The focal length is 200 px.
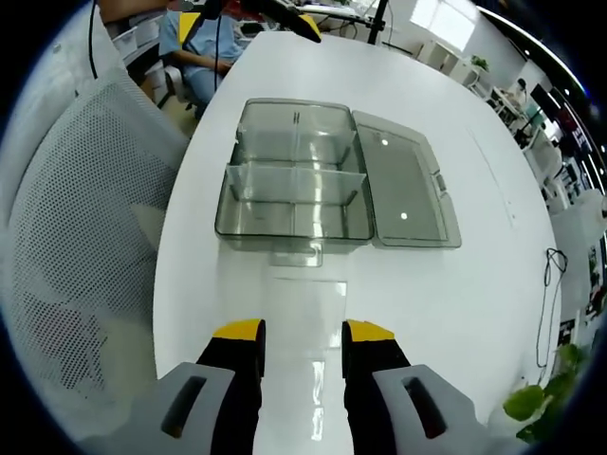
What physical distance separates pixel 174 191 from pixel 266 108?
13.5 cm

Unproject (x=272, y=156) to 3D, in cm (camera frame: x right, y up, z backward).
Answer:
(-3.5, 8.3, -20.9)

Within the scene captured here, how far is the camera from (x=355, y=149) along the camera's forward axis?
18.0 cm

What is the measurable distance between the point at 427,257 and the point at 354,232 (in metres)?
0.097

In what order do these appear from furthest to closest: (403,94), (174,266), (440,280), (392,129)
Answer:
(403,94)
(392,129)
(440,280)
(174,266)

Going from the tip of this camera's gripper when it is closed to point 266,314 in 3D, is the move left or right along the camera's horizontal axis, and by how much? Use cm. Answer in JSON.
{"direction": "left", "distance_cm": 3.6}

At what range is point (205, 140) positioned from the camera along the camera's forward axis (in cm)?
21.2

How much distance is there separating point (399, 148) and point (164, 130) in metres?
0.287

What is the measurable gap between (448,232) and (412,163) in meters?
0.091

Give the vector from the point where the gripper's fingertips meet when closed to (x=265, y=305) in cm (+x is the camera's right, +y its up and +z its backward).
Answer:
(-3.7, 0.0, -3.3)

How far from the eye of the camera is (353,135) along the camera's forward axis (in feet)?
0.557

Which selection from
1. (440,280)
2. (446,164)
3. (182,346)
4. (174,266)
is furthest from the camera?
(446,164)

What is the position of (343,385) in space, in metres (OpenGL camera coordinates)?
(0.035, -0.137, -0.138)

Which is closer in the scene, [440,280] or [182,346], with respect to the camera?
[182,346]

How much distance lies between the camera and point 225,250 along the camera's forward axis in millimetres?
170

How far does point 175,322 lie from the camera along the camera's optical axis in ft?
0.463

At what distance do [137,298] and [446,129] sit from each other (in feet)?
1.814

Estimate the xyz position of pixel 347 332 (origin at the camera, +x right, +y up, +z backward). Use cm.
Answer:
(2.3, -5.2, -9.4)

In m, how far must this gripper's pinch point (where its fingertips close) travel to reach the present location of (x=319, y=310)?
0.038

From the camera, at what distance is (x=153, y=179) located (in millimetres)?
179

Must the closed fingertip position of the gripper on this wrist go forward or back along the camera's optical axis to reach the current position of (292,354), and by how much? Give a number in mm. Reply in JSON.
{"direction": "forward", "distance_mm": 21}

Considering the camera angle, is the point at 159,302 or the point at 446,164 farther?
the point at 446,164

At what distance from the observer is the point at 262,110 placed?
0.190m

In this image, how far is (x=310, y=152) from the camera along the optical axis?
8.36 inches

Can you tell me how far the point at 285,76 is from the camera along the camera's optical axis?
0.935 ft

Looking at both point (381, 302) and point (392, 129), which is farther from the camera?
point (392, 129)

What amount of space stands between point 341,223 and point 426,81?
0.593 m
